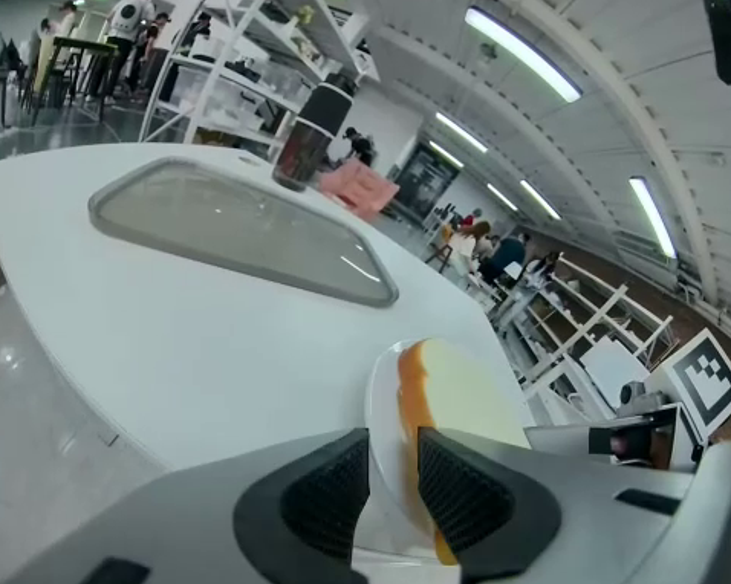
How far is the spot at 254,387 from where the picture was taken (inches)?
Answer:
That's 5.1 in.
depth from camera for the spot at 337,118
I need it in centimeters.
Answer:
42.3 cm.
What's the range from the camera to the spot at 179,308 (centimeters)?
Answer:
Maybe 14.1 cm.
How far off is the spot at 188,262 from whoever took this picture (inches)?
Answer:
That's 7.0 in.
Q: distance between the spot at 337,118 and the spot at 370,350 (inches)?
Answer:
About 18.3 in apart.
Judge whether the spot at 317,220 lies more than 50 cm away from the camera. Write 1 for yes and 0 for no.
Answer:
0
